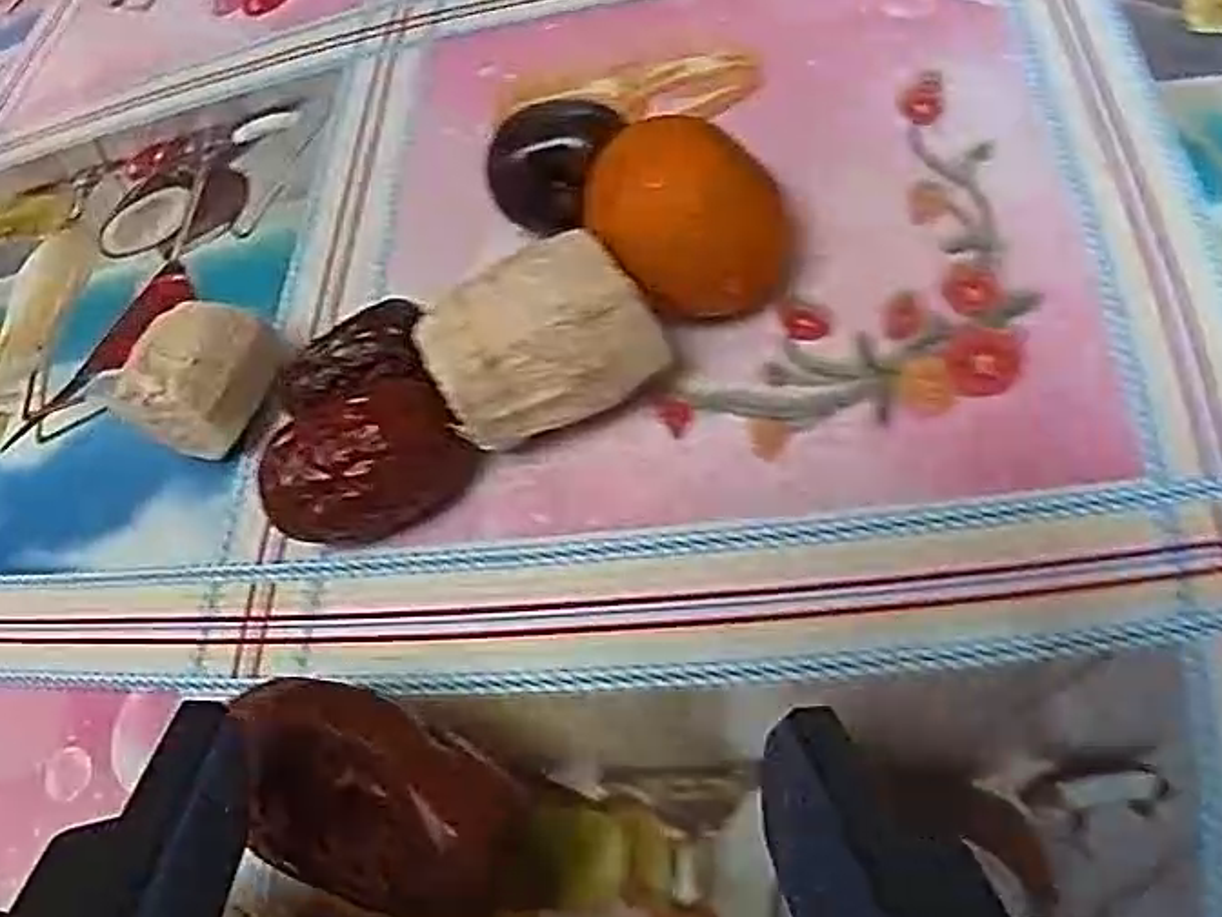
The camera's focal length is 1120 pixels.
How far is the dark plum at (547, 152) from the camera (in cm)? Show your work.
Actual size ~ 2.5 cm
Opposite edges: (516, 224), (572, 95)
Apparent size = sqrt((572 - 516)**2 + (224 - 95)**2) = 141 px
Distance = focal length * actual size / apparent size = 1120 * 2.5 / 141 = 19.9 cm
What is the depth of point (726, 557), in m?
0.15
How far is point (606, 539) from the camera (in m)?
0.16
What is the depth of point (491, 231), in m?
0.20
